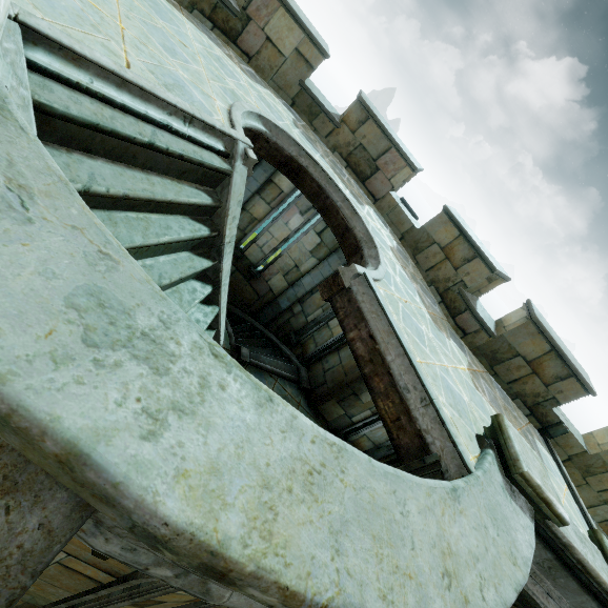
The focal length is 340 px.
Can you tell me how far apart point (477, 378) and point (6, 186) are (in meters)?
7.24

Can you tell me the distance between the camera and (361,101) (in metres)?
8.46

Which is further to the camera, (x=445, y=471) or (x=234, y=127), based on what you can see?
(x=234, y=127)

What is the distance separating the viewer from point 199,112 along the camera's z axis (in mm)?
3450

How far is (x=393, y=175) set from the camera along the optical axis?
909 centimetres

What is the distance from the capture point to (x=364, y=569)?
1.67 metres

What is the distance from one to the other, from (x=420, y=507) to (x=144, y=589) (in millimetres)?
2417

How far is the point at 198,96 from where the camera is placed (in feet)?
13.1

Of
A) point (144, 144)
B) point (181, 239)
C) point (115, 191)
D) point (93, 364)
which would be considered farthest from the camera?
point (181, 239)

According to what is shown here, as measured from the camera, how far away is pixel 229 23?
21.9 feet

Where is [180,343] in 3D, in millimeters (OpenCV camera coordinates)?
(-584, 185, 1578)

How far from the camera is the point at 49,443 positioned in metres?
1.02

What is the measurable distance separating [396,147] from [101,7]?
7.20 metres

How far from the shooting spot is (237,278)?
38.6ft

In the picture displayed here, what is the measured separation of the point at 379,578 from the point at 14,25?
390 cm

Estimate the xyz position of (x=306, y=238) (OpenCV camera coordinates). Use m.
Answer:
(0.08, -2.07, 10.49)

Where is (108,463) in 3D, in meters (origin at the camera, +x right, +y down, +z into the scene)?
(-0.64, 0.52, 1.10)

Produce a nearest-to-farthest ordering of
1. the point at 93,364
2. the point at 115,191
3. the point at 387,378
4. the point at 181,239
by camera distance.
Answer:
the point at 93,364 < the point at 115,191 < the point at 181,239 < the point at 387,378

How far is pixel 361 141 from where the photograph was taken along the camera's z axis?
9.00 metres

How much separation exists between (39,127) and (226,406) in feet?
8.01

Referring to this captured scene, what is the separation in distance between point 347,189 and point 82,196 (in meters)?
6.23

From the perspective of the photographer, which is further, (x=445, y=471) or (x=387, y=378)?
(x=387, y=378)

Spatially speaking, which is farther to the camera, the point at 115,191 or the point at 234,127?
the point at 234,127
